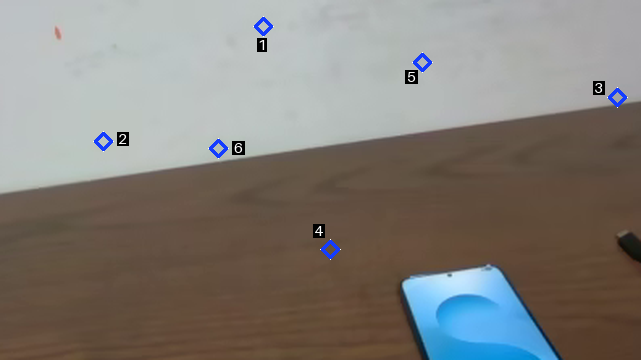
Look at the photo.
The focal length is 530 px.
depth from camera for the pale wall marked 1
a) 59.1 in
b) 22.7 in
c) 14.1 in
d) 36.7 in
b
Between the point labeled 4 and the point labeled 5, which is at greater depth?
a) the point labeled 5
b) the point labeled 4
a
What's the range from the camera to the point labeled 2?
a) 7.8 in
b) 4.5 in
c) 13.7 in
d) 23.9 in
d
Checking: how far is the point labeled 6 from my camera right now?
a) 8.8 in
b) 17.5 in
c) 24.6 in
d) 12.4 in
c
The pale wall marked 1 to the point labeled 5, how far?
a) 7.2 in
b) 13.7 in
a
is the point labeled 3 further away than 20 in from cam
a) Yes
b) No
a
